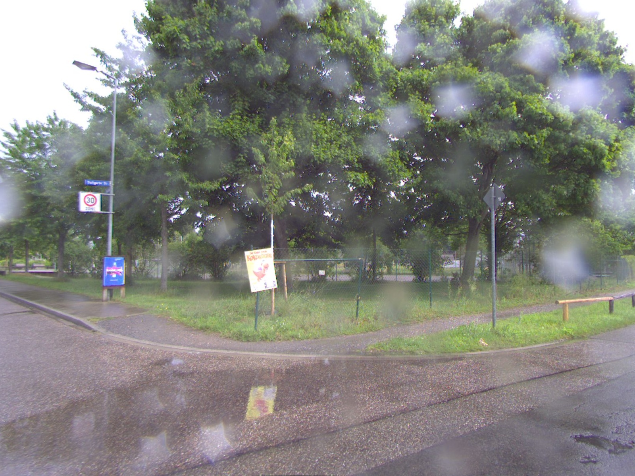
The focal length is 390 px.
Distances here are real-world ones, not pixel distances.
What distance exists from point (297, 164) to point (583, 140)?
935cm

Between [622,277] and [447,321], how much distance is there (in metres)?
21.9

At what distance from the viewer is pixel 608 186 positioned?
47.2 feet

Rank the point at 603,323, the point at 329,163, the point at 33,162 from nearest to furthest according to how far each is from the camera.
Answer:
the point at 603,323 → the point at 329,163 → the point at 33,162

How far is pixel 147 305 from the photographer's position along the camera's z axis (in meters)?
10.3

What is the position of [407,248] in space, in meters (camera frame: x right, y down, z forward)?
(7.21, 0.80, 31.76)

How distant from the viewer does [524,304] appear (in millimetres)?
12781

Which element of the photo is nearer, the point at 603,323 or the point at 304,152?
the point at 603,323

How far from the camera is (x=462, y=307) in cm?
1150

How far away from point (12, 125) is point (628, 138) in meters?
32.1

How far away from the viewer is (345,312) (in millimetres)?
9726

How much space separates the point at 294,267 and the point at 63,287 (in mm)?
19091

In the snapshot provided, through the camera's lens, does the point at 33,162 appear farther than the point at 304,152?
Yes

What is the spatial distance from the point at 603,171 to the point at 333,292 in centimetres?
1066

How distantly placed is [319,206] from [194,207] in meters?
6.20

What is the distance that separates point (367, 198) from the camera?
27.1m

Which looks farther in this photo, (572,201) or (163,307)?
(572,201)

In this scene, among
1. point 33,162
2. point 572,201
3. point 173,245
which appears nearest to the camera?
point 572,201

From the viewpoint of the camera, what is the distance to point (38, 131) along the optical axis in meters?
23.7

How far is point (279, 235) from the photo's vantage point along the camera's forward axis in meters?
18.7

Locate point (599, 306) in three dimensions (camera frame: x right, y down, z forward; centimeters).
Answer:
(802, 188, 1150)

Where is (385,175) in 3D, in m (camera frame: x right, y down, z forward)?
(2.68, -2.37, 15.68)

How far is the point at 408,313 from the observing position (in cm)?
1013
